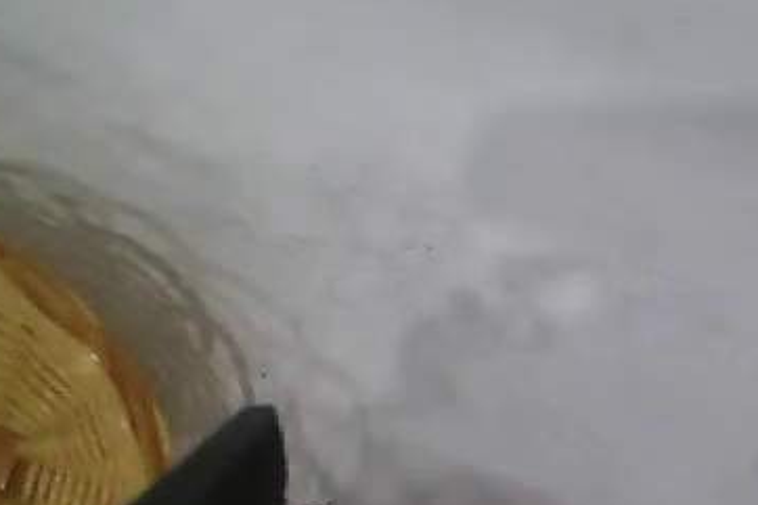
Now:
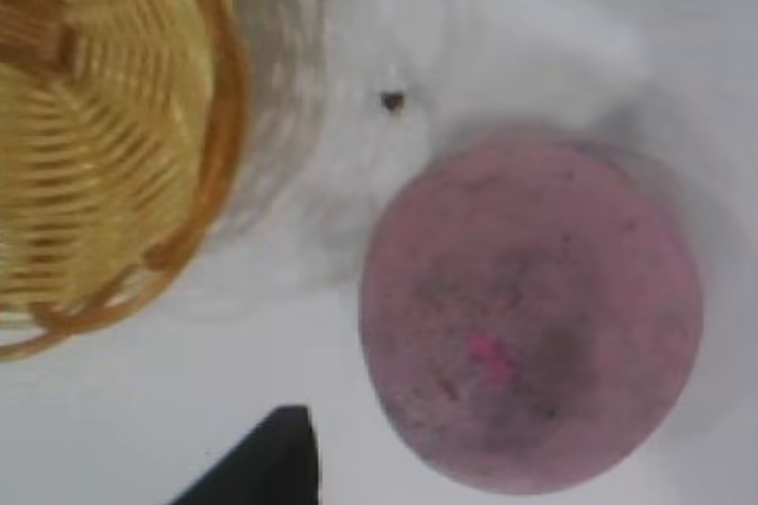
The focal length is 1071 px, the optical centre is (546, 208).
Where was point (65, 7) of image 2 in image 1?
[19, 438]
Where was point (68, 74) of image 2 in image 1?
[15, 499]
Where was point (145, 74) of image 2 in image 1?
[85, 499]
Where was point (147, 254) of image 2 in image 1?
out of view
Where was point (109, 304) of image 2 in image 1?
out of view
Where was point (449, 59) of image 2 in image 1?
[364, 475]
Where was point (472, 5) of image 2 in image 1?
[386, 426]
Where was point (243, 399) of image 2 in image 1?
out of view
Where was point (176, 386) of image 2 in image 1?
out of view
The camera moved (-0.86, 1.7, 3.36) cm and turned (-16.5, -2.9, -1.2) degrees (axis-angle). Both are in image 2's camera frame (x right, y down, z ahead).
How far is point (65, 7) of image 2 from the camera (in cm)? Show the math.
In image 1: (19, 438)
Lens distortion: small
With the camera's turn undone = (19, 438) rotated by (16.5, 2.9, 1.2) degrees = (92, 114)
Disparity in y = 114 − 7 = 107 px
Pixels from centre = 114 − 208 = -94 px
Depth = (focal length × move down − pixels from centre × move ahead) / disparity = (1071 × 1.7 − (-94) × 3.36) / 107 = (1820.7 − (-315.84)) / 107 = 2136.54 / 107 = 20.0 cm
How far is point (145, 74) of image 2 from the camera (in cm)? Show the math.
In image 1: (85, 499)
Lens distortion: small
With the camera's turn undone = (85, 499) rotated by (16.5, 2.9, 1.2) degrees = (160, 173)
Disparity in y = 173 − 74 = 99 px
Pixels from centre = 173 − 208 = -35 px
Depth = (focal length × move down − pixels from centre × move ahead) / disparity = (1071 × 1.7 − (-35) × 3.36) / 99 = (1820.7 − (-117.6)) / 99 = 1938.3 / 99 = 19.6 cm
